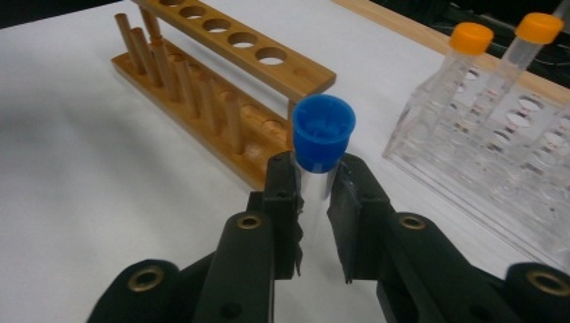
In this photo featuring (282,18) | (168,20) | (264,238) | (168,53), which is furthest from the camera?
(282,18)

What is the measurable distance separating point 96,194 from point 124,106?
0.342ft

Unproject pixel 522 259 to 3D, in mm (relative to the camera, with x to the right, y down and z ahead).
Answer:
(173, 71, 211)

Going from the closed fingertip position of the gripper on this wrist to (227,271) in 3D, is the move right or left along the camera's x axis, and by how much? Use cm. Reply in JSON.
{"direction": "left", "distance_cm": 1.9}

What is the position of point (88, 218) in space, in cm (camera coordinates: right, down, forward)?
(-14.5, 4.3, 21.4)

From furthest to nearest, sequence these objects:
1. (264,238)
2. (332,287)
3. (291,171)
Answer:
(332,287)
(291,171)
(264,238)

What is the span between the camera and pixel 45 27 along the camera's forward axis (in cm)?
38.2

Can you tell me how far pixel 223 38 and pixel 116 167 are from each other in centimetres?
13.9

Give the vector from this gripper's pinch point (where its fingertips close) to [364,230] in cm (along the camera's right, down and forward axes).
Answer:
(1.2, 1.1, -3.7)

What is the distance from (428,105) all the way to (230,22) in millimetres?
165

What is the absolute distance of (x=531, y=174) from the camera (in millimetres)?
182

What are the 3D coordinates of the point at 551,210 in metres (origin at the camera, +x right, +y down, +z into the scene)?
(0.173, 0.032, 0.188)

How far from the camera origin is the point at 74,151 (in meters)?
0.253

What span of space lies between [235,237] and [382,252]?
3.9 cm

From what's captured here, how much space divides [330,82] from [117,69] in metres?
0.249

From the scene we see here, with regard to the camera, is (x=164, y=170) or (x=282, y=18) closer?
(x=164, y=170)

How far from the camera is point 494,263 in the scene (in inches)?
8.22

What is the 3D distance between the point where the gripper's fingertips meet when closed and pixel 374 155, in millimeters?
172

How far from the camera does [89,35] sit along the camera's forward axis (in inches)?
14.72

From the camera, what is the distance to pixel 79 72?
325 mm

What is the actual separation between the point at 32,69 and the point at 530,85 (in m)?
0.608

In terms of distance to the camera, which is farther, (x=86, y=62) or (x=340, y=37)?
(x=340, y=37)

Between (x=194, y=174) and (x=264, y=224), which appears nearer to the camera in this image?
(x=264, y=224)

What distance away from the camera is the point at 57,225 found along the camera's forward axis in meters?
0.209

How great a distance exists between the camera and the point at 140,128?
0.274 metres

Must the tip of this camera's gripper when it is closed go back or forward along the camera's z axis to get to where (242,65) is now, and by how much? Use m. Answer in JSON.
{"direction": "forward", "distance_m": 0.095}

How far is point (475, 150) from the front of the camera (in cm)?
20.2
